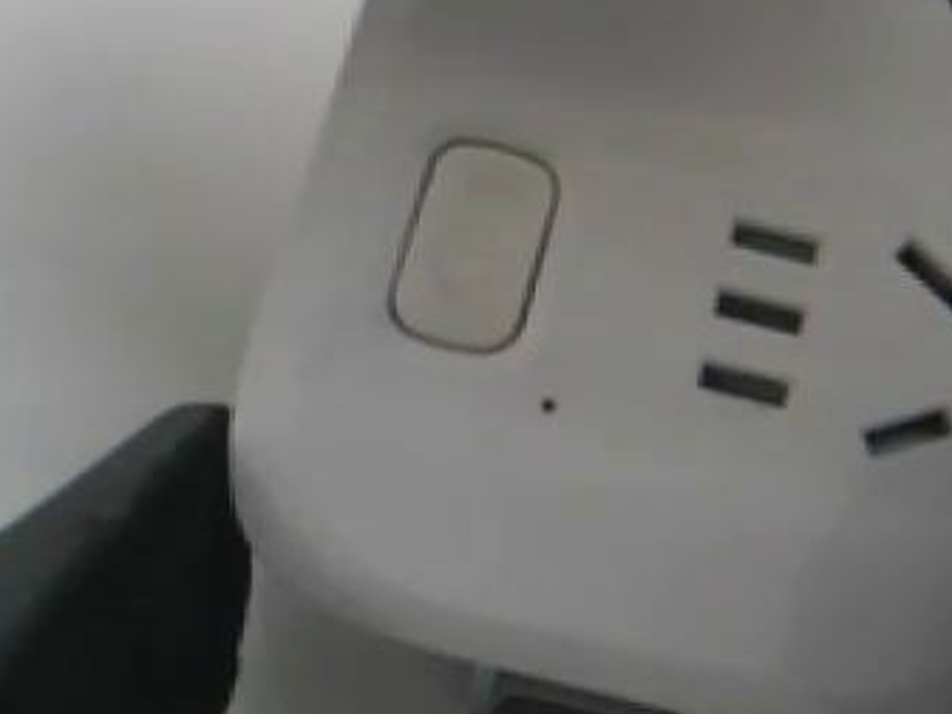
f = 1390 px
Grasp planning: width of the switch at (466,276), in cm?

1.0

